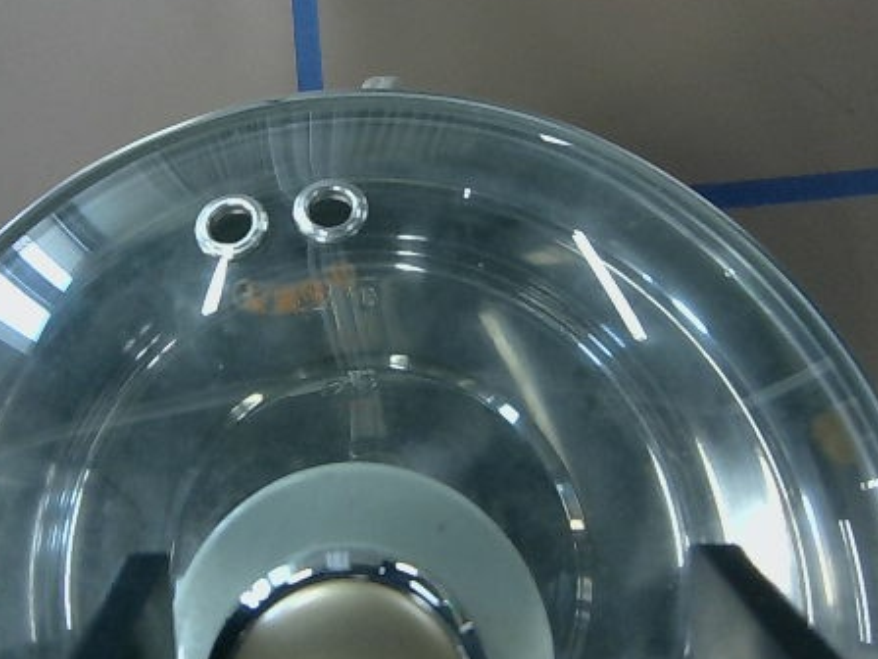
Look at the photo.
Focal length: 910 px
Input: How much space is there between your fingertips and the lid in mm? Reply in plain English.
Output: The gap is 102 mm.
